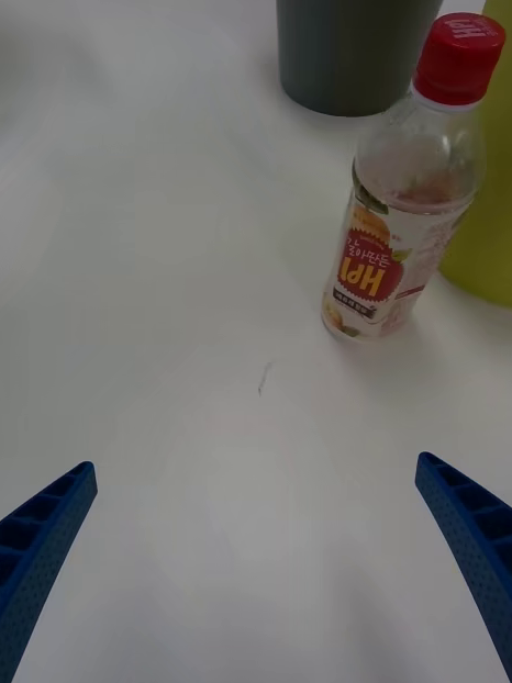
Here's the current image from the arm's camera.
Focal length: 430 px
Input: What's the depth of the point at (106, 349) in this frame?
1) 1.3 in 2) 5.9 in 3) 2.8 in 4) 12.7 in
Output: 4
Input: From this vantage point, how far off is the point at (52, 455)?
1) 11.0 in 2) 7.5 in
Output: 1
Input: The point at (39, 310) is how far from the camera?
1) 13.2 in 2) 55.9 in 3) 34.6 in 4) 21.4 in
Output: 1
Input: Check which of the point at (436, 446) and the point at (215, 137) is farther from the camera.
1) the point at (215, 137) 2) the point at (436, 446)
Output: 1
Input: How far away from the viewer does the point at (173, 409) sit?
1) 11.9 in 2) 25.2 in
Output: 1
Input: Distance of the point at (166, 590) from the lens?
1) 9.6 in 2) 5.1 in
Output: 1
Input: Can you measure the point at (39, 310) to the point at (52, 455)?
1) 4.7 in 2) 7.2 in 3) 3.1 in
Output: 1
